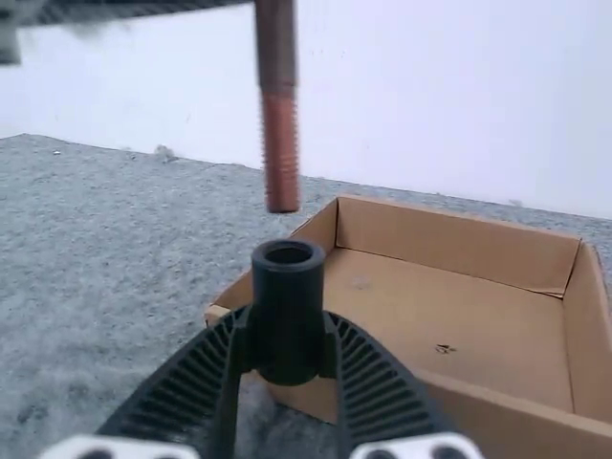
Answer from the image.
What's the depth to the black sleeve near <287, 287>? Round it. 11 cm.
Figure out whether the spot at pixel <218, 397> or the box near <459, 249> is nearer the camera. The spot at pixel <218, 397>.
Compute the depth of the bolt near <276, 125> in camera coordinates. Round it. 10 cm.
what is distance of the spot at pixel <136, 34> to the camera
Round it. 55 cm.
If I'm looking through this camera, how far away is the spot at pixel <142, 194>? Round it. 46 cm.
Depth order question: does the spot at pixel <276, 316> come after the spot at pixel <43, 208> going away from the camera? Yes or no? No.
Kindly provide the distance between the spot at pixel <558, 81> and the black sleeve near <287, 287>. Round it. 42 cm.
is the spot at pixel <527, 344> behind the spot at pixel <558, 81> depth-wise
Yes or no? No.
